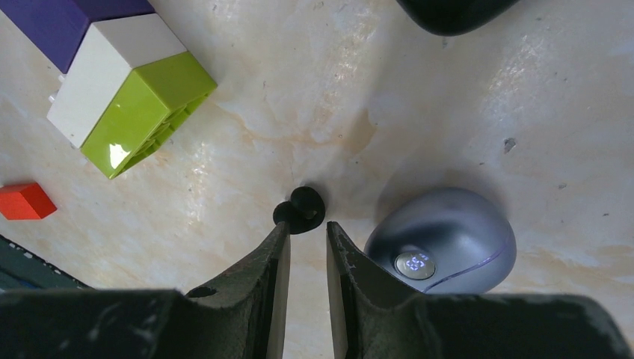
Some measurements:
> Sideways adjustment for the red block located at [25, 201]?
Left by 212 mm.
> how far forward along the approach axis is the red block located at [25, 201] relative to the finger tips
Around 61 mm.
